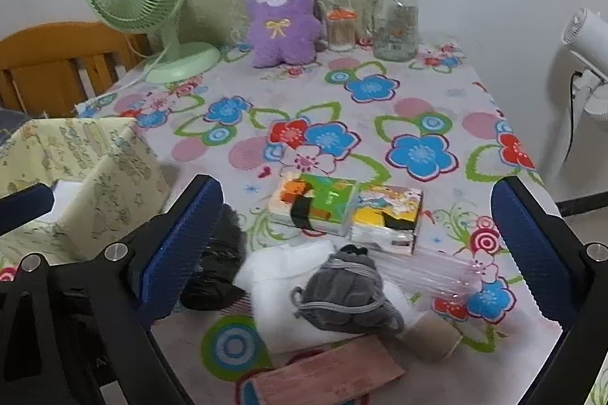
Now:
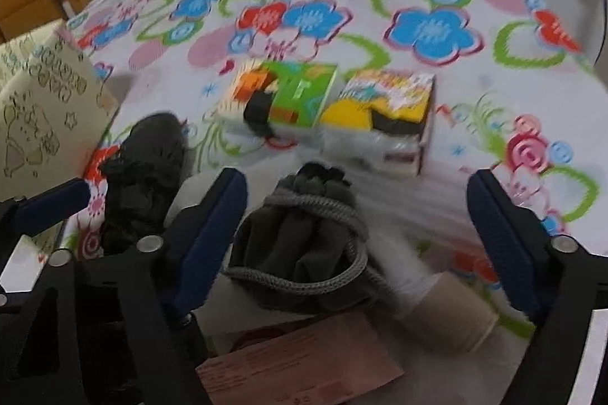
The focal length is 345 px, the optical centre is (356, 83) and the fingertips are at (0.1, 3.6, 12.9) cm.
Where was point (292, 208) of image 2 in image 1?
[340, 269]
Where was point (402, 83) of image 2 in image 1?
[400, 196]
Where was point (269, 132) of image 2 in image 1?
[307, 225]
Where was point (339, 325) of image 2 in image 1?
[361, 344]
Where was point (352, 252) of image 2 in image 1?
[375, 294]
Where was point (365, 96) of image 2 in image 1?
[379, 205]
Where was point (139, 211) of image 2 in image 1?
[217, 273]
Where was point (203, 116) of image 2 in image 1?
[250, 209]
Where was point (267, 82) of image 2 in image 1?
[305, 190]
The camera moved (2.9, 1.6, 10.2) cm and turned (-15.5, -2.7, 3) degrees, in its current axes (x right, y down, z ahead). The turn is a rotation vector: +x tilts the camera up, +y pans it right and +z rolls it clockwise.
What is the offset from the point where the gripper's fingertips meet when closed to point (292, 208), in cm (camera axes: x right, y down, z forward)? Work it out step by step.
Same point in image 1: (340, 269)
Lens distortion: large, but it has little effect on this depth
With the camera's turn undone = (340, 269) rotated by (15.5, 2.7, -3) degrees = (364, 162)
Parallax in x = 364 − 292 = 72 px
Pixels from centre = 364 − 356 = 8 px
Depth = (focal length × move right − pixels from centre × move ahead) ÷ parallax = (345 × 2.9 − 8 × 10.2) ÷ 72 = (1000.5 − 81.6) ÷ 72 = 918.9 ÷ 72 = 12.8 cm
Right of the camera ≈ -2.5 cm
Down from the camera ≈ 4.9 cm
Offset = (right, down, depth) − fingertips = (-2.5, 4.9, 12.8) − (0.1, 3.6, 12.9) = (-2.6, 1.3, -0.1) cm
Between the fingers? maybe
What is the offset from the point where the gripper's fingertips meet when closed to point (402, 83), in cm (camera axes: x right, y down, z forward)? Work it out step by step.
Same point in image 1: (400, 196)
Lens distortion: too large to triangulate
Depth ≈ 19.6 cm
Right of the camera = (x − centre x) × depth ÷ focal length = (402 − 356) × 19.6 ÷ 345 = 2.6 cm
Down from the camera = (y − centre y) × depth ÷ focal length = (83 − 83) × 19.6 ÷ 345 = 0.0 cm
Offset = (right, down, depth) − fingertips = (2.6, 0.0, 19.6) − (0.1, 3.6, 12.9) = (2.5, -3.6, 6.7) cm
Between the fingers? no
